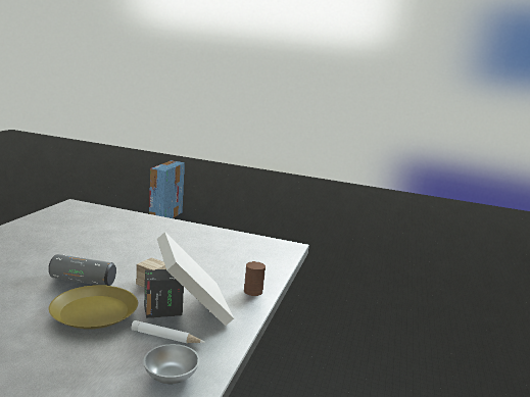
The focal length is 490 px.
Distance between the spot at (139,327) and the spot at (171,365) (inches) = 4.8
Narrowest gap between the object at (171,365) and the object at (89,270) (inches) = 11.1
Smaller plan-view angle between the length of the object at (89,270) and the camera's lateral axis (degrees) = 8
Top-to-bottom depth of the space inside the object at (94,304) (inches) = 0.6
